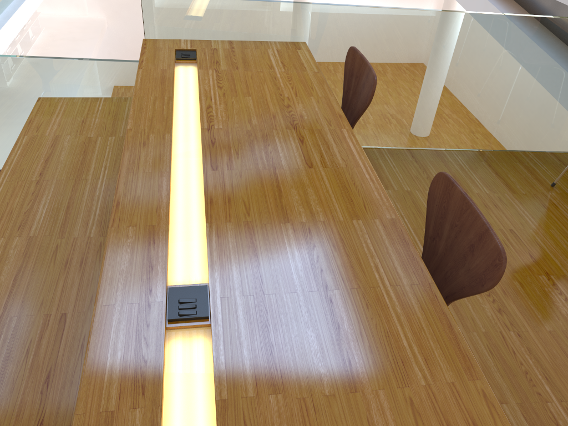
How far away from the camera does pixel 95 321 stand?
0.99 metres

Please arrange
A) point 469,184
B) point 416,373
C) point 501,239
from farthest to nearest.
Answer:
point 469,184 → point 501,239 → point 416,373

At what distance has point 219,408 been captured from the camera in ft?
2.83

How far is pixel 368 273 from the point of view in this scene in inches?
45.5

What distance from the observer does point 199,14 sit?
2.29 meters

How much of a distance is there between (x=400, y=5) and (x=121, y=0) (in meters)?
7.39

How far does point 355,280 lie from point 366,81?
107 cm

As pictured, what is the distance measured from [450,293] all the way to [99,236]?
3.68 ft

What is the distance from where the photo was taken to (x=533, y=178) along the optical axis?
2.69 metres

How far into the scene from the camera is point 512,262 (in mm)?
2136

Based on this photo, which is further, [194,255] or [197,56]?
[197,56]

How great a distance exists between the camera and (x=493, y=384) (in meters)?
1.65

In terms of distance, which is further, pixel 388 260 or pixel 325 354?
pixel 388 260

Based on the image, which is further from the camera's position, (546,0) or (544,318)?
(546,0)

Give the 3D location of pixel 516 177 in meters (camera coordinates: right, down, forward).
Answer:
(1.27, -0.20, 2.69)

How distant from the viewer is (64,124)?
7.21ft

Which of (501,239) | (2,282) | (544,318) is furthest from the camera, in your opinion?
(501,239)

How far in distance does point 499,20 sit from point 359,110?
3.33 ft

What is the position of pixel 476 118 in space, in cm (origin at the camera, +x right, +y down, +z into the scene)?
(108, -53, 275)

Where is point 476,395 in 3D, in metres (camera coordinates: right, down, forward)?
(0.36, 0.34, 0.92)

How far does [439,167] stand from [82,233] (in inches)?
74.3

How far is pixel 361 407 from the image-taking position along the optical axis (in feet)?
2.90

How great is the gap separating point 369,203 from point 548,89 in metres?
1.88
